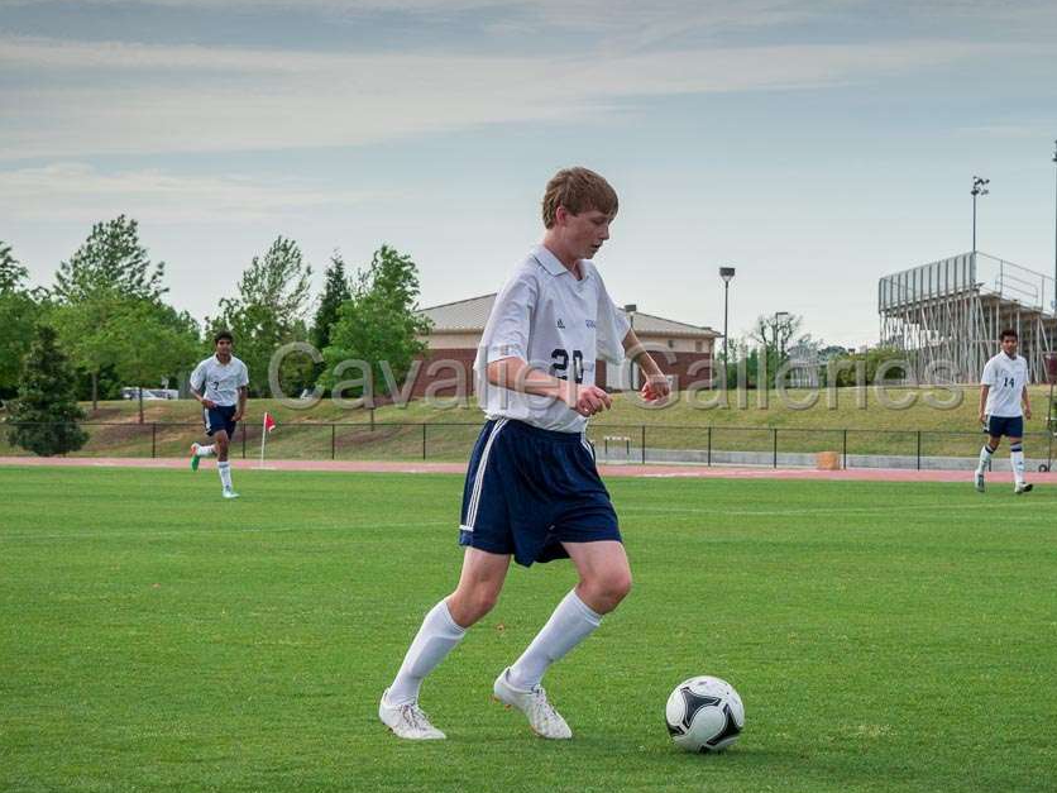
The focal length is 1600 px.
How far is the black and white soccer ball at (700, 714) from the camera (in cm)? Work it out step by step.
Opposite edges: (664, 714), (745, 714)
Real span ≈ 30.5 cm
Span in the image = 745 - 664 = 81 px
Distance from the camera = focal length · real span / span in the image = 1600 · 30.5 / 81 = 602.5 cm
